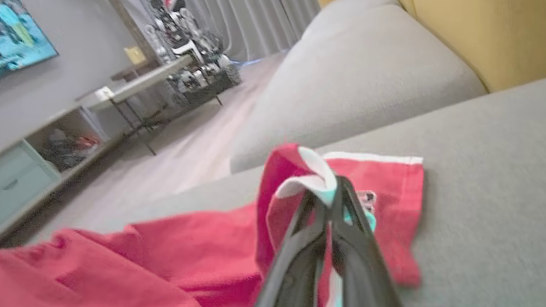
How far away from the viewer does the spot at (x=56, y=74) sit?
A: 564.1 centimetres B: 262.8 centimetres

B

Of the spot at (x=401, y=87) and the spot at (x=232, y=7), which sits deeper in the scene?
A: the spot at (x=232, y=7) B: the spot at (x=401, y=87)

A

depth of the spot at (x=390, y=16)
A: 104.7 centimetres B: 172.4 centimetres

A

Does the spot at (x=142, y=304) appear closer to the camera than the spot at (x=248, y=186) in this picture?
A: Yes B: No

A

How far is the spot at (x=390, y=16) to the spot at (x=142, y=304)?
A: 240.9 centimetres B: 351.7 centimetres C: 112.9 centimetres D: 164.9 centimetres

C

